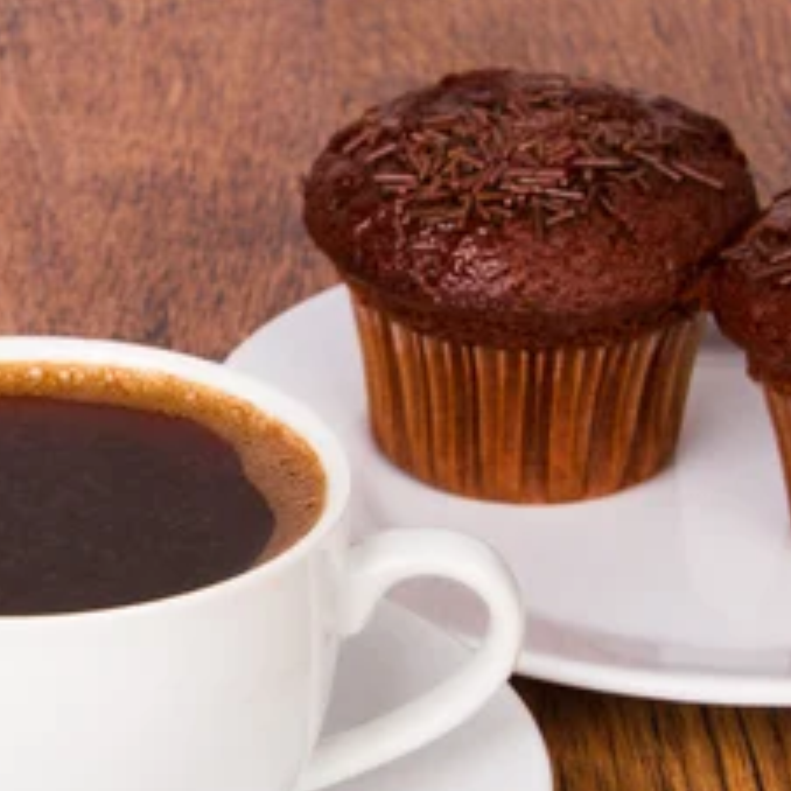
> How far is the white coffee cup near (54, 698) to the muffin top crust near (530, 208), in cm?
20.2cm
> Please determine whether the point at (701, 701) is closer to the camera than the white coffee cup. (yes/no)
No
> Taking the point at (190, 432) as the reference, how far behind it is the muffin top crust near (530, 208) in depth, in cm?
11.5cm
> the depth at the point at (645, 33), in cm?
89.0cm
> I want to know how far the point at (190, 432) is from the point at (659, 36). Give it in cm.
34.7cm
> I'd like the distance from the camera to the point at (659, 36). Give it in cm.
88.8cm
